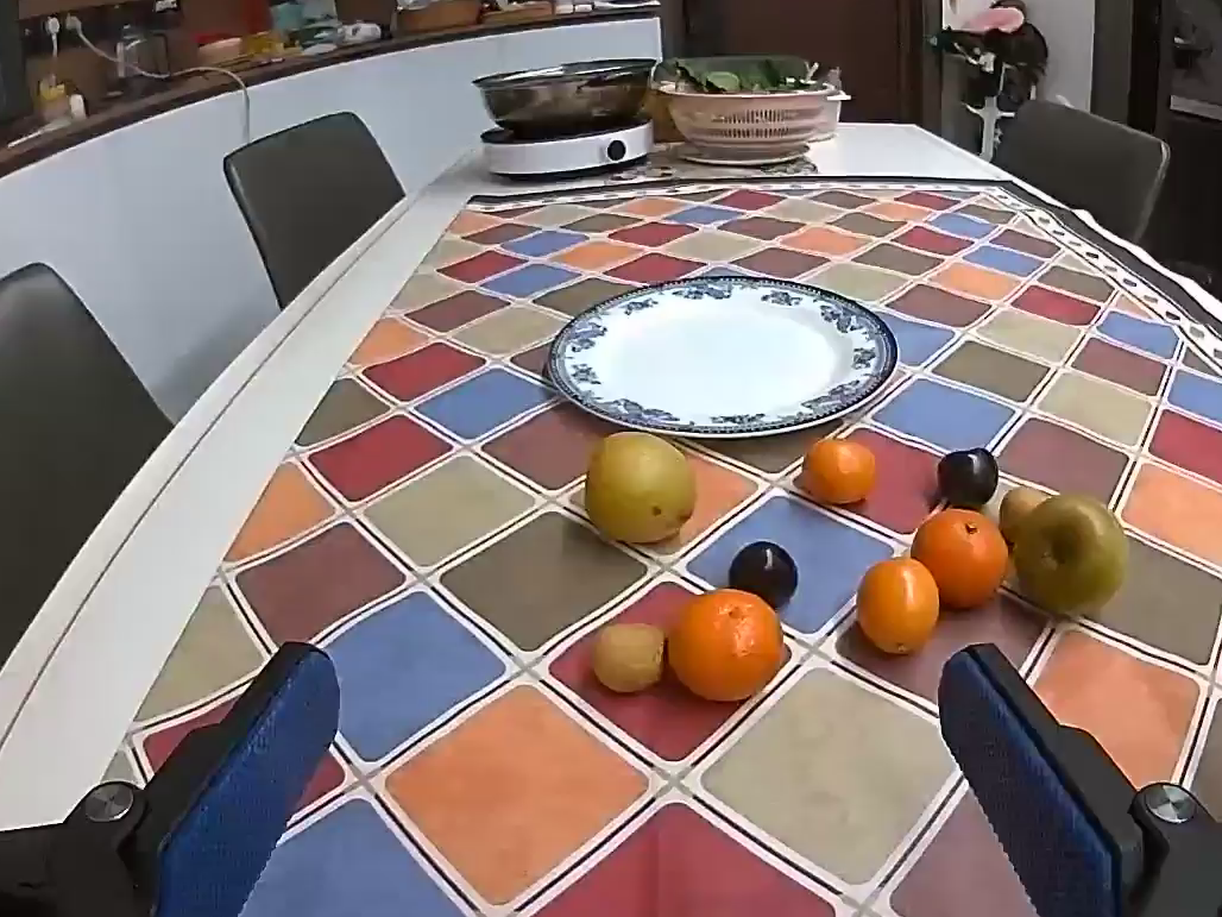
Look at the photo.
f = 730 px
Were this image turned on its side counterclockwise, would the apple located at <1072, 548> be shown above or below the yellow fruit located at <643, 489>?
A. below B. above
B.
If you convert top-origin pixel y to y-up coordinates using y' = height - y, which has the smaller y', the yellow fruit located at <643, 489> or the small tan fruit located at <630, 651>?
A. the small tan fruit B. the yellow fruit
A.
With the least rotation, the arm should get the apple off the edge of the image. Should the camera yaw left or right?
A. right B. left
B.
